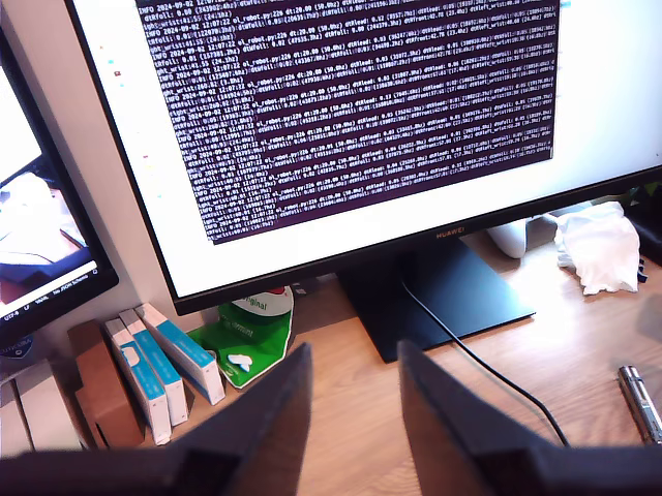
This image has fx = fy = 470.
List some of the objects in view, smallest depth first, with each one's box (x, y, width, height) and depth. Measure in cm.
1. black computer monitor: [68, 0, 594, 313], 39.6 cm
2. silver pen: [618, 366, 44, 79], 40.4 cm
3. white box: [0, 380, 32, 78], 40.6 cm
4. white box: [14, 360, 68, 91], 41.5 cm
5. black computer monitor: [0, 30, 118, 325], 41.7 cm
6. white box: [104, 318, 68, 126], 43.0 cm
7. brown cardboard box: [68, 321, 76, 126], 43.1 cm
8. white box: [120, 309, 68, 118], 45.0 cm
9. white box: [136, 304, 89, 101], 46.5 cm
10. green plastic bag: [189, 286, 105, 103], 55.2 cm
11. white crumpled tissue: [554, 202, 85, 94], 57.0 cm

